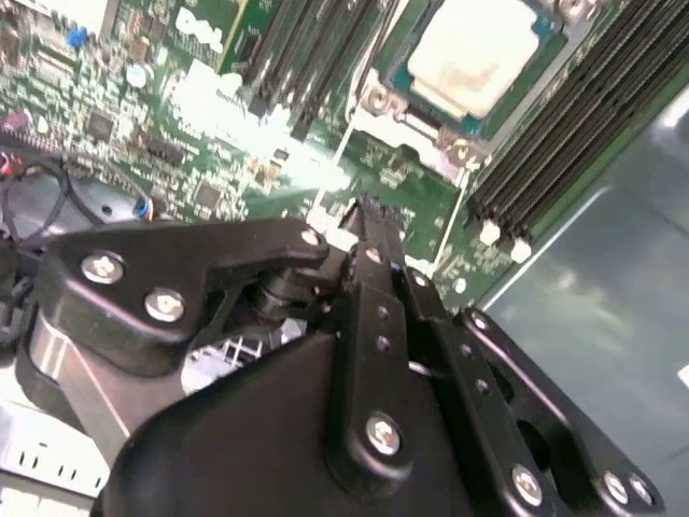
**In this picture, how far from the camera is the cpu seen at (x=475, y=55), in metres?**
About 0.17 metres.

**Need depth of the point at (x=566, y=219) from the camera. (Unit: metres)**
About 0.22 metres.

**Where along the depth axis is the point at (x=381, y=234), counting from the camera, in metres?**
About 0.15 metres.

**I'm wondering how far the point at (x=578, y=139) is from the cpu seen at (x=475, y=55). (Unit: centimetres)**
About 7 centimetres.

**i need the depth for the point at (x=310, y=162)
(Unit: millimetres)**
About 210 millimetres.

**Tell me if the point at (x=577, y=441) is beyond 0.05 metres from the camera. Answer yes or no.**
Yes.

